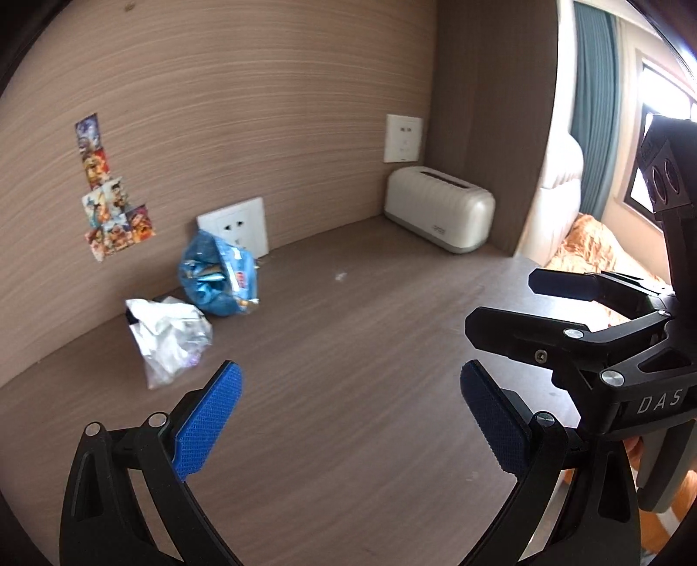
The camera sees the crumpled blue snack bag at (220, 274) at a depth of 24.0 centimetres.
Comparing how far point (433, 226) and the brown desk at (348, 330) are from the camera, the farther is point (433, 226).
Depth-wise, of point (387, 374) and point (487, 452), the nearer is point (487, 452).
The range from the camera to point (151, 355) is 17.6 centimetres.
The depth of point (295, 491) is 14.4 centimetres.
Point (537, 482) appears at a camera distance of 4.0 centimetres.
